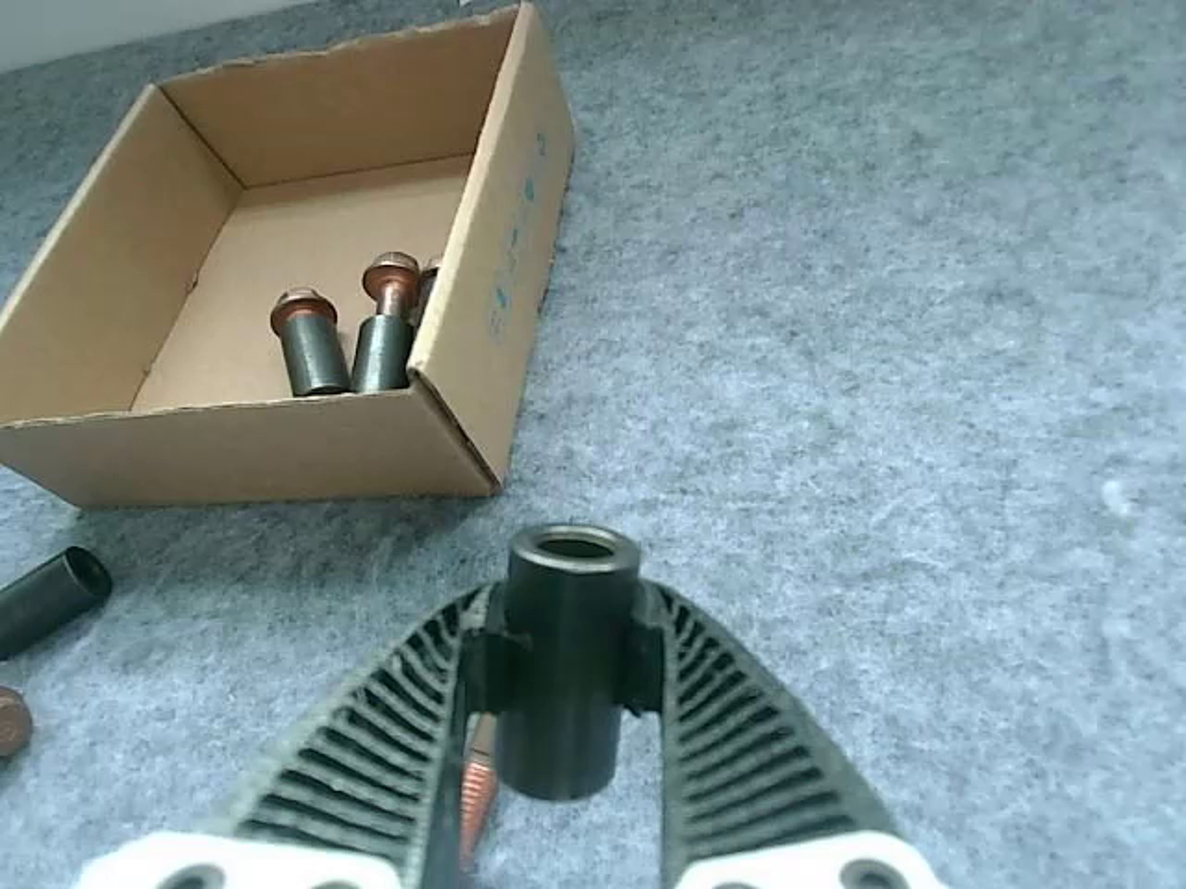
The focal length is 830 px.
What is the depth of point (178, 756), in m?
0.21
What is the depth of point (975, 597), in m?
0.18
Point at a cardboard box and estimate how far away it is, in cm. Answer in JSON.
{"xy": [225, 452], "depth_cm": 22.5}
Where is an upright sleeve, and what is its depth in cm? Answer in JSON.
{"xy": [564, 713], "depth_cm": 11.2}
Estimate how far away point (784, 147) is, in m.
0.28
